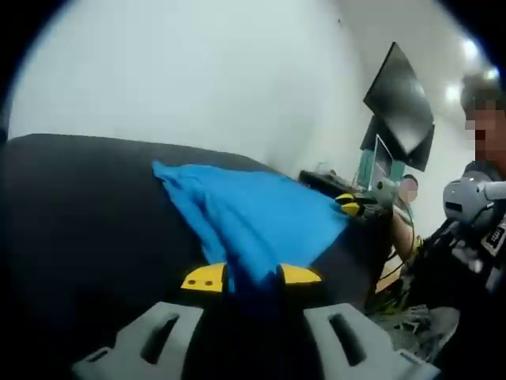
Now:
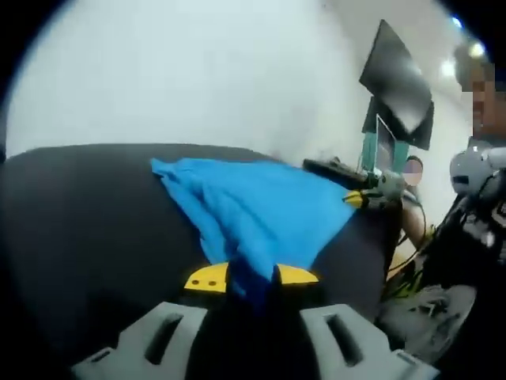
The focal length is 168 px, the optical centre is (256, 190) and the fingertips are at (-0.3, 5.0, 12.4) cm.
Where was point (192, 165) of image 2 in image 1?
[195, 172]
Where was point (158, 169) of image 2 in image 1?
[160, 173]
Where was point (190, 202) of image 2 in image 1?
[192, 209]
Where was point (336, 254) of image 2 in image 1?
[329, 263]
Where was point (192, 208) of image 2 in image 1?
[193, 215]
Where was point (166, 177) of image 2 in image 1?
[168, 182]
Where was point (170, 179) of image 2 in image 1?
[172, 184]
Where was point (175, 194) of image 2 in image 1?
[176, 200]
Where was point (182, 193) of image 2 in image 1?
[183, 200]
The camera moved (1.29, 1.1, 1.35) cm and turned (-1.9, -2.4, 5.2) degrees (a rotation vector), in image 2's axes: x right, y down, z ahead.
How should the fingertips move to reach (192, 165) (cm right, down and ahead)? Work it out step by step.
In image 1: (195, 172)
Lens distortion: small
Without the rotation = (195, 172) rotated by (1.9, 2.4, -5.2) degrees = (201, 172)
Disparity in x = 201 − 192 = 9 px, too small to triangulate
Estimated depth ≈ 28.8 cm
Right of the camera ≈ -11.7 cm
Down from the camera ≈ -4.6 cm
From the fingertips = (right, down, depth) − fingertips = (-11.7, -4.6, 28.8) − (-0.3, 5.0, 12.4) = (-11.4, -9.6, 16.4) cm
Would closing now pinch that exact spot? no
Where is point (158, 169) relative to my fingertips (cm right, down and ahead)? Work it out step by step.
In image 1: (160, 173)
Lens distortion: too large to triangulate
Estimated depth ≈ 24.9 cm
Right of the camera ≈ -16.7 cm
Down from the camera ≈ -3.5 cm
From the fingertips = (right, down, depth) − fingertips = (-16.7, -3.5, 24.9) − (-0.3, 5.0, 12.4) = (-16.4, -8.5, 12.5) cm
Would closing now pinch that exact spot? no
